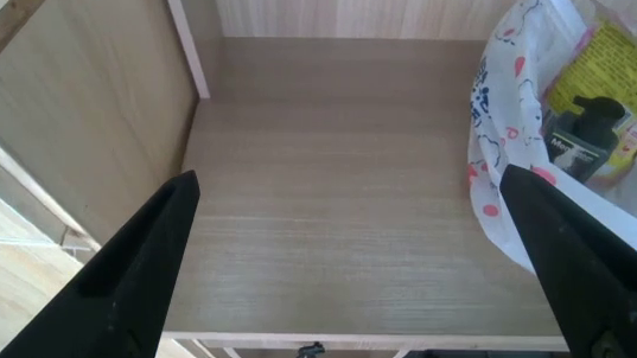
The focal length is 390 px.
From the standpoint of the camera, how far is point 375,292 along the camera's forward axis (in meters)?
0.393

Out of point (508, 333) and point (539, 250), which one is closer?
point (539, 250)

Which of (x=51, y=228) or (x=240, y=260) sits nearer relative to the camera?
(x=51, y=228)

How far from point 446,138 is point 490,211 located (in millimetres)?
138

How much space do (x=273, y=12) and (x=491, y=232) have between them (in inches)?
16.96

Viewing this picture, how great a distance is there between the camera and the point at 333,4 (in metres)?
0.585

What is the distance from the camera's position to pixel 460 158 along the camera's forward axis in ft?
1.633

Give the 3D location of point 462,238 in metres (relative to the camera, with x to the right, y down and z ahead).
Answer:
(0.155, 0.066, 0.431)

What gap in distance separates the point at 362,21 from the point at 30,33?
17.99 inches

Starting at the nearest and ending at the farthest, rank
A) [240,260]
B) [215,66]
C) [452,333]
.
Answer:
[452,333], [240,260], [215,66]

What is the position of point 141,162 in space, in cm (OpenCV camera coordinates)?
(-18.5, -1.6, 41.0)

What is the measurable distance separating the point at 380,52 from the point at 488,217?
322mm

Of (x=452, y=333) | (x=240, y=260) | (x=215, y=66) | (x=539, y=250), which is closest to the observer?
(x=539, y=250)

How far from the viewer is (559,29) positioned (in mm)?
497

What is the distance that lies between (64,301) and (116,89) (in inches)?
12.89

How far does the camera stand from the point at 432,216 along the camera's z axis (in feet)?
1.468

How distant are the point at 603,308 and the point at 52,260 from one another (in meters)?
0.379

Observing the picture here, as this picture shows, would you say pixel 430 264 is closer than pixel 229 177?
Yes

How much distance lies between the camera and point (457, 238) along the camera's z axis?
43.1 cm

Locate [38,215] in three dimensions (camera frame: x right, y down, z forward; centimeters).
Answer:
(-20.1, 2.6, 27.8)

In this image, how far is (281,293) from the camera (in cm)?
39.1

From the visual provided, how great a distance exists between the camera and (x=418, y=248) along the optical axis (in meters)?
0.423

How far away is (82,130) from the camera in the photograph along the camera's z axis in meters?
0.310
